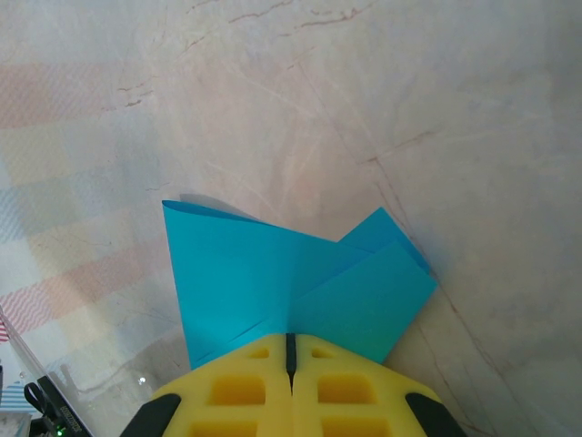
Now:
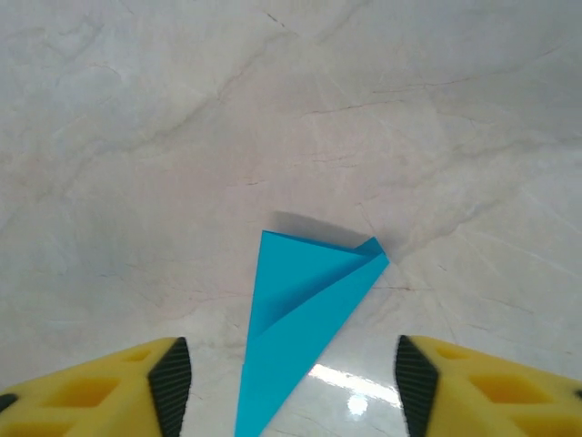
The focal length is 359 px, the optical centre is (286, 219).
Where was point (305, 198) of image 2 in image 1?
[231, 136]
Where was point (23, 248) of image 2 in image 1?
out of view
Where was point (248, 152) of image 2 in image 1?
[110, 19]
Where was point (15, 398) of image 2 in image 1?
on the gripper
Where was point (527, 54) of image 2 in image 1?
out of view
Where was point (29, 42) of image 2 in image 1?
out of view
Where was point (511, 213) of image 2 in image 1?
out of view
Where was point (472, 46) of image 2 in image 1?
out of view
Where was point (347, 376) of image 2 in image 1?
out of view
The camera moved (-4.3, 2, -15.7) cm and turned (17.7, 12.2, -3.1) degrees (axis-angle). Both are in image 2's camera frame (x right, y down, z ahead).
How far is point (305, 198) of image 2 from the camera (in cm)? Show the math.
Match in image 1: (231, 136)
Lens distortion: small
Without the rotation = (231, 136) rotated by (-17.7, -12.2, 3.1) degrees = (153, 242)
Disparity in x = 153 − 305 = -152 px
Pixels from centre = 153 − 286 = -133 px
Depth = (focal length × move right − pixels from centre × move ahead) / disparity = (359 × (-4.3) − (-133) × (-15.7)) / (-152) = (-1543.7 − 2088.1) / (-152) = -3631.8 / (-152) = 23.9 cm
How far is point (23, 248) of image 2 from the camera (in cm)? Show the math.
Match in image 1: out of view, so can't triangulate
Depth by eye ≈ 41.9 cm
